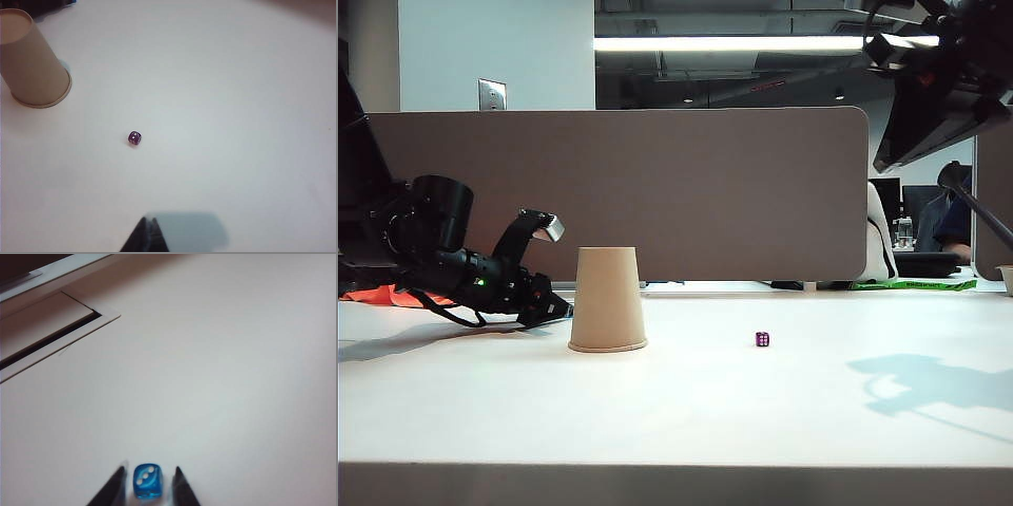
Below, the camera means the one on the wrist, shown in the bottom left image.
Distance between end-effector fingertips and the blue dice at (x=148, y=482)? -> Around 0.2 inches, I'd say.
